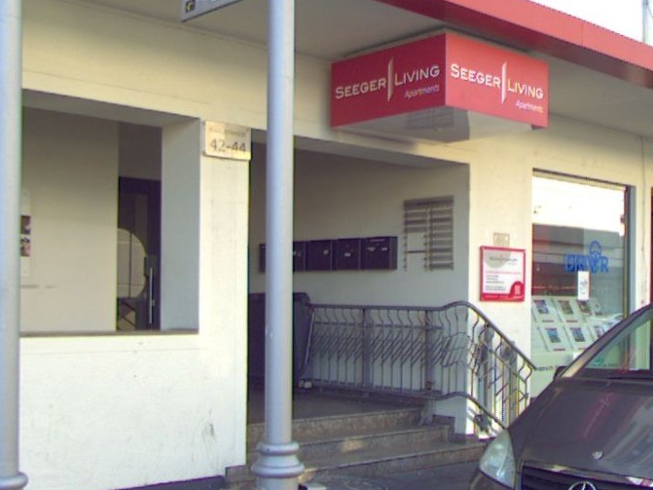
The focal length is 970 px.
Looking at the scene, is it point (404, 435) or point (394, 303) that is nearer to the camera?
point (404, 435)

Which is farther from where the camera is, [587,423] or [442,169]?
[442,169]

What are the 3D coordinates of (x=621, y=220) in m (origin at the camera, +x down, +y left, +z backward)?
(-0.26, -3.44, -11.28)

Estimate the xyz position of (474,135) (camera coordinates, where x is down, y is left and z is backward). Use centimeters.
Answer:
(-97, -138, -908)

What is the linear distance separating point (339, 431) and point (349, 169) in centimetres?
303

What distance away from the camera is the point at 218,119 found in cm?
710

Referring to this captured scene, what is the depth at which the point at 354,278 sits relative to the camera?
10.2m

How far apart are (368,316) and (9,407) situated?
4.52 m

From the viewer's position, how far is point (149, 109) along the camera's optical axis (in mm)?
6884

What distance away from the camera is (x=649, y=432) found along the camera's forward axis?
4.60m

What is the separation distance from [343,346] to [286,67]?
7501 millimetres

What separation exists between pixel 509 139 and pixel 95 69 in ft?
14.8

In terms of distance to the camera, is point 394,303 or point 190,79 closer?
point 190,79

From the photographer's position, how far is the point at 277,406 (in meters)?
8.82

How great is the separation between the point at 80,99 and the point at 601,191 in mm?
6968

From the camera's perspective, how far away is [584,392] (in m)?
5.14

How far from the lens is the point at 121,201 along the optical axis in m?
8.76

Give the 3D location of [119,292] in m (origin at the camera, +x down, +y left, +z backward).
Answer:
(0.43, 1.91, -8.87)

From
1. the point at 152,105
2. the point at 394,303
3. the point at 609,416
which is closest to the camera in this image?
the point at 609,416

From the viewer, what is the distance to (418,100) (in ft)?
23.0

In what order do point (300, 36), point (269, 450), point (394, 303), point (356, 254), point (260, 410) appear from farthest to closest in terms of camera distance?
point (356, 254)
point (394, 303)
point (260, 410)
point (269, 450)
point (300, 36)

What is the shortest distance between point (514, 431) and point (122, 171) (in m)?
6.68

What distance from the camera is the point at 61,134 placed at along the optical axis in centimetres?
849
